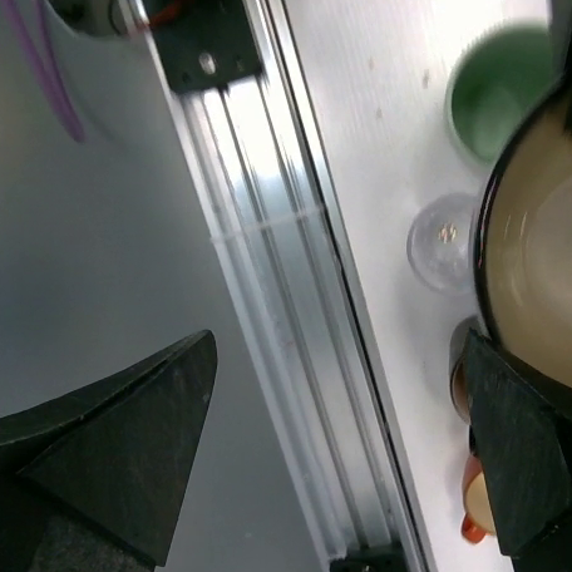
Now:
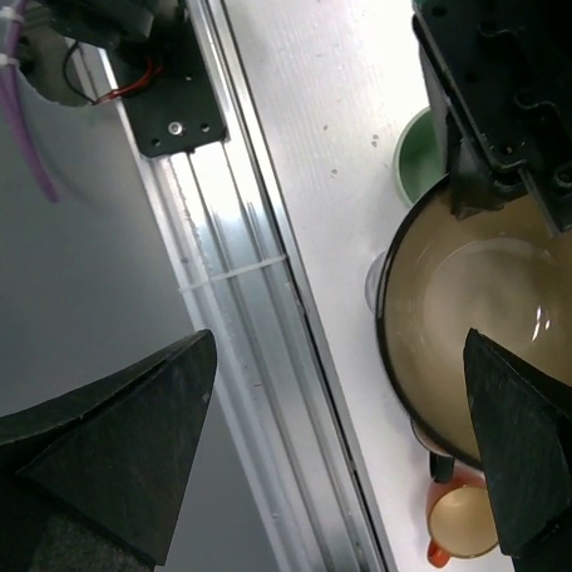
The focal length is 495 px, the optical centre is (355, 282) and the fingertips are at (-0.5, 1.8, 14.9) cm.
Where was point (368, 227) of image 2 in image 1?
[414, 177]
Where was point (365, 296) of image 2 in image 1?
[407, 253]
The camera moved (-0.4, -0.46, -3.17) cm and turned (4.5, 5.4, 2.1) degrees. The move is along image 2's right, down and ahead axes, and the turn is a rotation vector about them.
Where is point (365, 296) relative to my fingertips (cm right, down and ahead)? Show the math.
Match in image 1: (407, 253)
Lens distortion: small
Without the rotation = (407, 253) rotated by (-4.5, -5.4, -2.1) degrees = (360, 291)
Disparity in x = 360 - 365 = -5 px, too small to triangulate
Depth ≈ 41.4 cm
Right of the camera = (x - centre x) × depth / focal length = (365 - 355) × 41.4 / 495 = 0.8 cm
Down from the camera = (y - centre y) × depth / focal length = (296 - 282) × 41.4 / 495 = 1.2 cm
Offset = (right, down, depth) - fingertips = (0.8, 1.2, 41.4) - (-0.5, 1.8, 14.9) = (1.3, -0.6, 26.5) cm
Between the fingers? no
